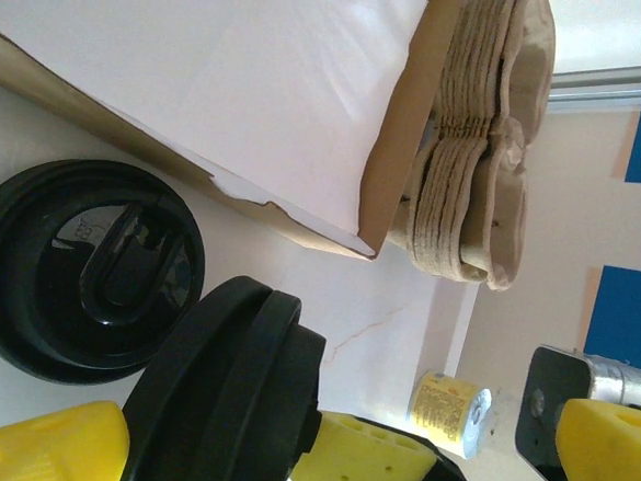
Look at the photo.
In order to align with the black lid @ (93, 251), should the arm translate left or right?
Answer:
left
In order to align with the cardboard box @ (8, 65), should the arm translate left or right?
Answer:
left
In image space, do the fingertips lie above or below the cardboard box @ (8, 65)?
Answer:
below
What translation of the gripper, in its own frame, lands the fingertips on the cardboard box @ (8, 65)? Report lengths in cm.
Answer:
9.3 left, 7.0 up, 6.1 forward
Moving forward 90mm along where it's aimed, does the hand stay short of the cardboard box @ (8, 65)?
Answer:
no
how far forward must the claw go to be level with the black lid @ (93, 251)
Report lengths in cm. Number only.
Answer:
7.0
